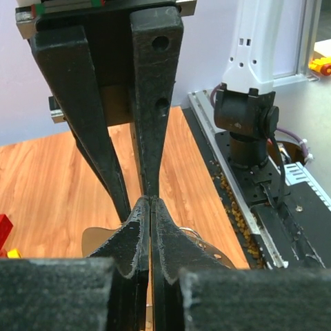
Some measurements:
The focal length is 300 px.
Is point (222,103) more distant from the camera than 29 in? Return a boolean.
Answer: False
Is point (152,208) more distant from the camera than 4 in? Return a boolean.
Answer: True
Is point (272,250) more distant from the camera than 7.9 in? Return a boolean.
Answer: True
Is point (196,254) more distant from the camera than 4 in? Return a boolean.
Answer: False
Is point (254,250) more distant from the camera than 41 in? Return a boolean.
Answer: False
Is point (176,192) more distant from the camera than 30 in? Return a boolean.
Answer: False
